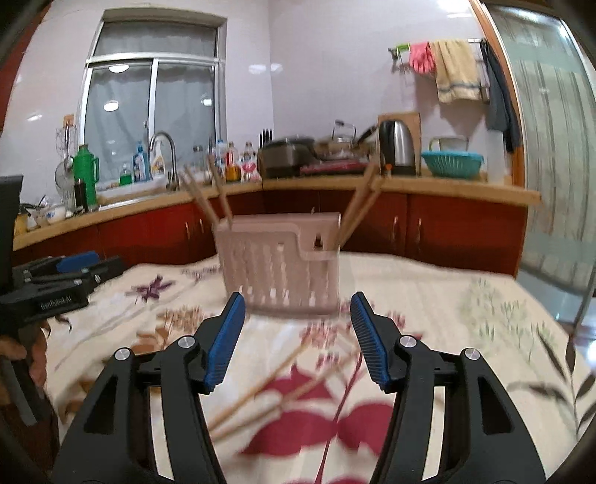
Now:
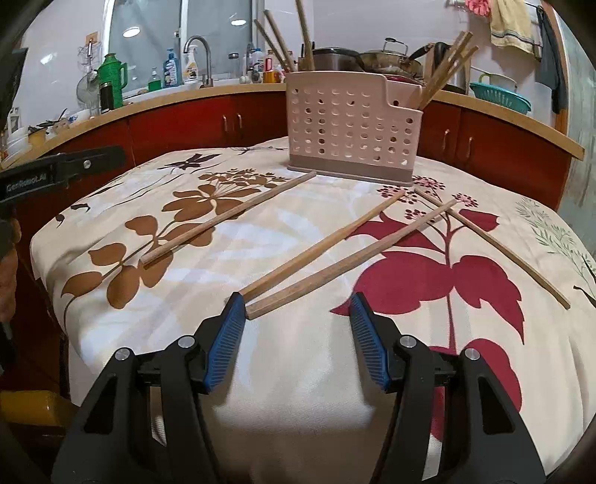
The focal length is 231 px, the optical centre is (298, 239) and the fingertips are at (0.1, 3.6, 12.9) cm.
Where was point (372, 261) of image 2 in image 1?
[270, 419]
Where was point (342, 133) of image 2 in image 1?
[266, 282]
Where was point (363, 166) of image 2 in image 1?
[289, 308]
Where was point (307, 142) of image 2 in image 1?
[238, 288]
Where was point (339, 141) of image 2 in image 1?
[264, 288]
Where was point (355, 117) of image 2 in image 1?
[274, 268]
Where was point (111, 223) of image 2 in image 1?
[92, 358]
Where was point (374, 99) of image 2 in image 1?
[289, 250]
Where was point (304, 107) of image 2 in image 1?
[232, 258]
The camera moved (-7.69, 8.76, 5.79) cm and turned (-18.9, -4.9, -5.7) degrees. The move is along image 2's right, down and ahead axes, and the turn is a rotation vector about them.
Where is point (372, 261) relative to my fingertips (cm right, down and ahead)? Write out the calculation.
In image 1: (270, 419)
Lens distortion: too large to triangulate
Estimated depth ≈ 15.9 cm
Right of the camera ≈ 5.3 cm
Down from the camera ≈ 1.6 cm
Offset = (right, down, depth) - fingertips = (5.3, 1.6, 15.9) - (0.1, 3.6, 12.9) = (5.2, -2.0, 3.0) cm
Would the fingertips close on that exact spot? no
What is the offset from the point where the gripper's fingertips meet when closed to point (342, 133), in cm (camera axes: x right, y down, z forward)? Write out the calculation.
In image 1: (266, 282)
Lens distortion: too large to triangulate
Estimated depth ≈ 27.1 cm
Right of the camera ≈ 5.7 cm
Down from the camera ≈ -13.7 cm
Offset = (right, down, depth) - fingertips = (5.7, -13.7, 27.1) - (0.1, 3.6, 12.9) = (5.6, -17.3, 14.2) cm
Would the fingertips close on that exact spot? no
